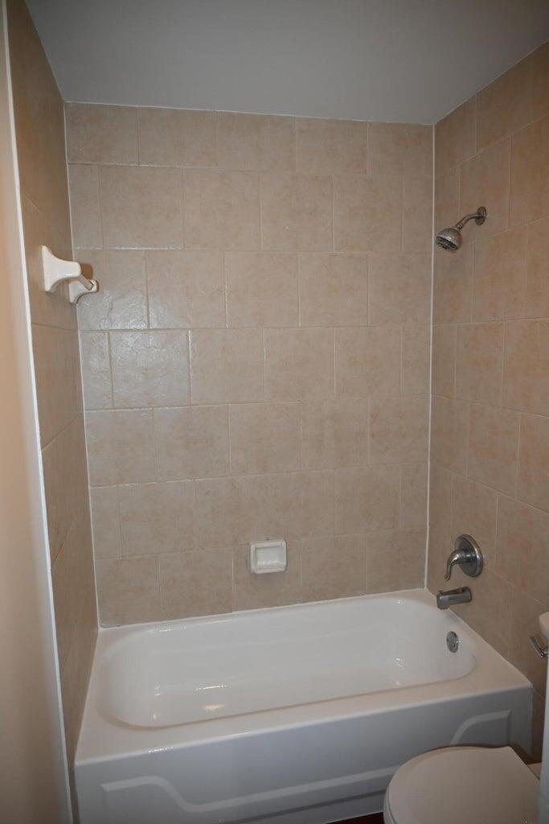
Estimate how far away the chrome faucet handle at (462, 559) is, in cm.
219.5
